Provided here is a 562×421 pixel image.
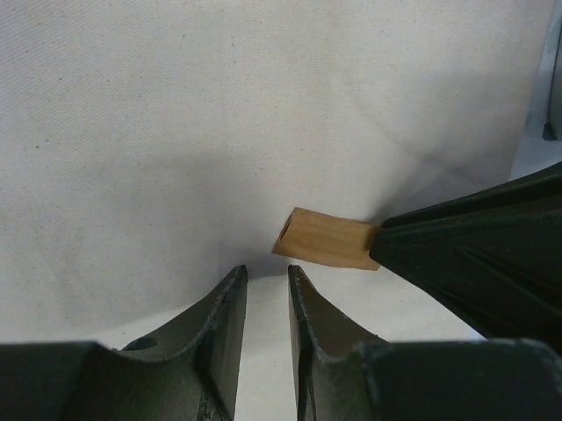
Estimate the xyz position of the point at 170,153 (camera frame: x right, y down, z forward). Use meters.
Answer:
(-0.040, -0.021, 0.118)

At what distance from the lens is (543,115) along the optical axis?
16.7 centimetres

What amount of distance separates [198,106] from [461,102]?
0.363ft

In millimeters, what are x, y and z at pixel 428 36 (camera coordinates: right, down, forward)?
(54, -68, 130)

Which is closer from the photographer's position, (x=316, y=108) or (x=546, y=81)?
(x=316, y=108)

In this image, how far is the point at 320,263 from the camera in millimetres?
157

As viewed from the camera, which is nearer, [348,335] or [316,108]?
[348,335]

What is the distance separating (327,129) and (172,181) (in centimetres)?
6.1

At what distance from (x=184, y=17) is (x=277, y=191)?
6.7cm

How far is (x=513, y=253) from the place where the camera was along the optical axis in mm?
112

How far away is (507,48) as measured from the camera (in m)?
0.14

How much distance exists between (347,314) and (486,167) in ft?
0.33

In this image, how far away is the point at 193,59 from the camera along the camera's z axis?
10.8cm

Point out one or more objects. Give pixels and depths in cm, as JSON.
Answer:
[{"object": "small tan strip", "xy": [325, 241], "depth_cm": 15.1}]

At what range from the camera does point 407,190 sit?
15.7 cm

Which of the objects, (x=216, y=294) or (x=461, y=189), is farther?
(x=461, y=189)

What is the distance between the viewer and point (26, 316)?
125 millimetres

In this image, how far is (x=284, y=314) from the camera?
6.45 inches
